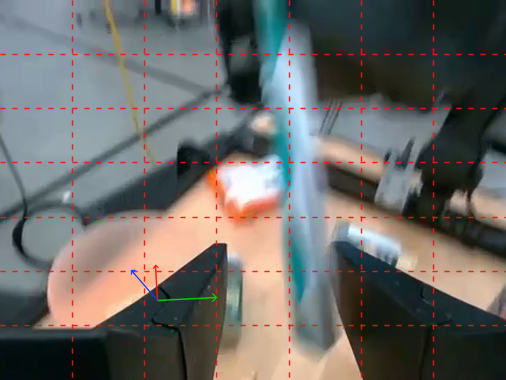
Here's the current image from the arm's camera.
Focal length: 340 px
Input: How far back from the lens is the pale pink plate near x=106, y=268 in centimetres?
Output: 42.0 cm
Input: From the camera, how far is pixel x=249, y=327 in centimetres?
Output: 40.5 cm
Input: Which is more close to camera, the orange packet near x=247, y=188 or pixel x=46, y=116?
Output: the orange packet near x=247, y=188
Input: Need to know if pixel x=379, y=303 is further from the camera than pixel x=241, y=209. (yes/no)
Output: no
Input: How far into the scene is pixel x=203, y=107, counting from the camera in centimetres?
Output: 263.1 cm
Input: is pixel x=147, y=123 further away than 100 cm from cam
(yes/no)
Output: yes
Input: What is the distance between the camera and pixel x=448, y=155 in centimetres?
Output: 50.9 cm
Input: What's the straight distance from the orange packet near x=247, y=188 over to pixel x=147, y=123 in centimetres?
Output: 198.4 cm
